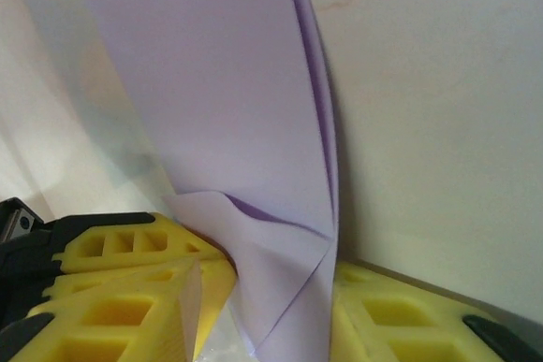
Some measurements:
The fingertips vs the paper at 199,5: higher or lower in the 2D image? In the 2D image, the fingertips appear lower than the paper at 199,5.
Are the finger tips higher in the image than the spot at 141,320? Yes.
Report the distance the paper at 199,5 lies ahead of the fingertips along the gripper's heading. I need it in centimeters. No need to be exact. 3 centimeters or so.
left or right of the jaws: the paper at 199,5 Left, judging by the image.
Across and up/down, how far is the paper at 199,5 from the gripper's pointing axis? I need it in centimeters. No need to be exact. You'd move 2 centimeters left and 6 centimeters up.
